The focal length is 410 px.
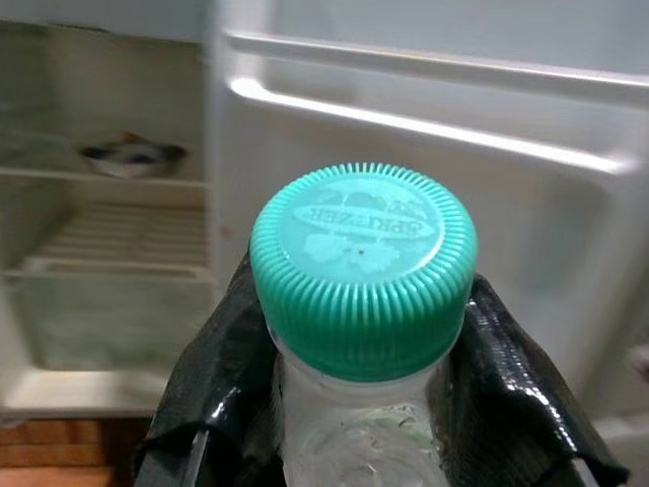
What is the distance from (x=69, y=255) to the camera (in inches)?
28.78

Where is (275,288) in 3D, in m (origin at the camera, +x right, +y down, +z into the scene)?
(-0.007, 0.007, 0.060)

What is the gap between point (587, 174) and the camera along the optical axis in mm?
244

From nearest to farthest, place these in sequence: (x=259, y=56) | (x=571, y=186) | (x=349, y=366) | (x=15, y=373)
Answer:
(x=349, y=366), (x=571, y=186), (x=259, y=56), (x=15, y=373)

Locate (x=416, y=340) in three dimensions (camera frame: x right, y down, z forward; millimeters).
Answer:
(13, 14, 58)

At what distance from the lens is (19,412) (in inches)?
29.19

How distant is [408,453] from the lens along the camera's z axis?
2.88 inches

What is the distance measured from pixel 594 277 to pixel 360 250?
29.0 cm

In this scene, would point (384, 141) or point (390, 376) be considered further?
point (384, 141)

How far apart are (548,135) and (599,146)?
0.029 m

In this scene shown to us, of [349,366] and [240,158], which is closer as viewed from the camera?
[349,366]

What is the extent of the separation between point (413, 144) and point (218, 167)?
0.198 m

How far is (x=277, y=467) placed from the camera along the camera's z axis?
0.222 ft

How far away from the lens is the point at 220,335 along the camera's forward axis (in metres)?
0.064

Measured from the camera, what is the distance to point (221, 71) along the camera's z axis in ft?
1.203

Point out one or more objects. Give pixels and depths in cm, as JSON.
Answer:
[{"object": "green-capped bottle", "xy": [362, 304], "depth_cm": 5.6}]

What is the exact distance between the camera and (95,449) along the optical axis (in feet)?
2.675

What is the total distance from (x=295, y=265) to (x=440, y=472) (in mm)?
47
